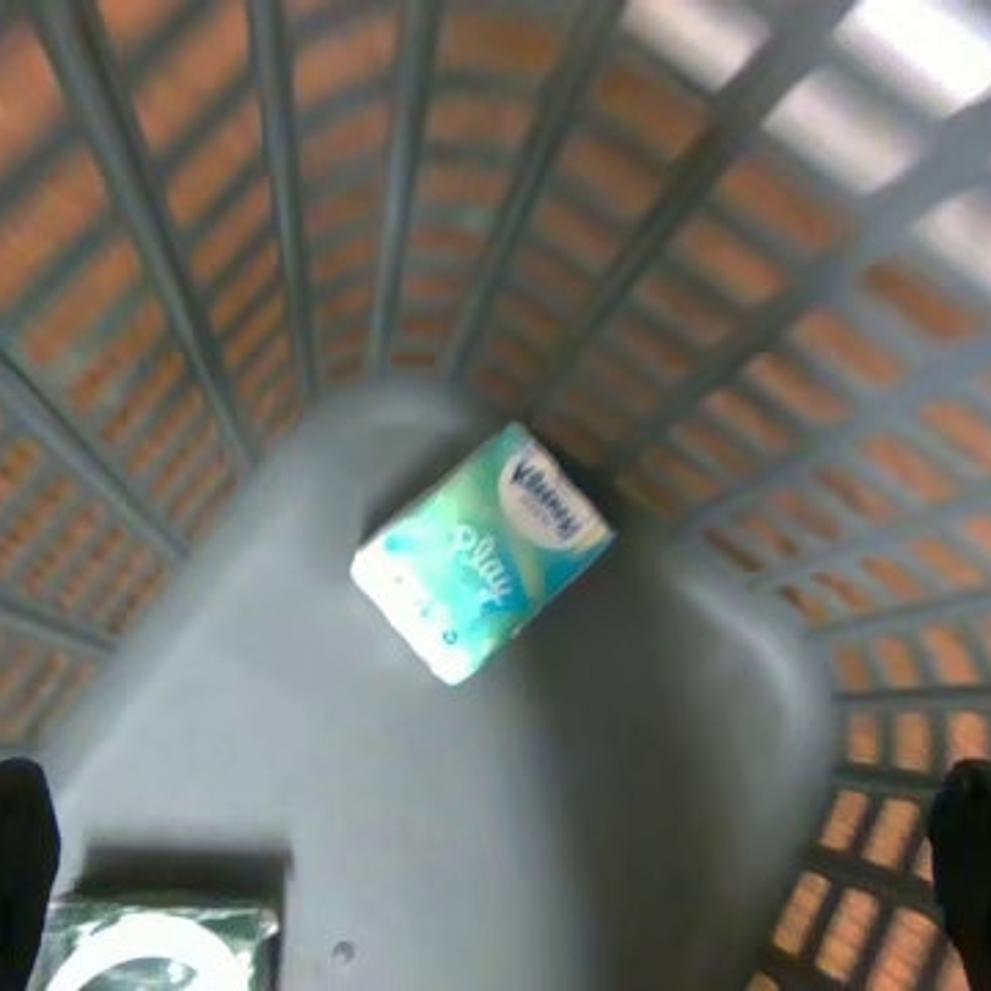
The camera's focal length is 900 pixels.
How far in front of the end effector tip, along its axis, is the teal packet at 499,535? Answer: 18.8 cm
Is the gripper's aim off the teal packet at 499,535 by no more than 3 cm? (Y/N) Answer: N
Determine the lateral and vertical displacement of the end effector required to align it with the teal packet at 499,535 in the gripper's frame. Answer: right 0.5 cm and down 6.8 cm
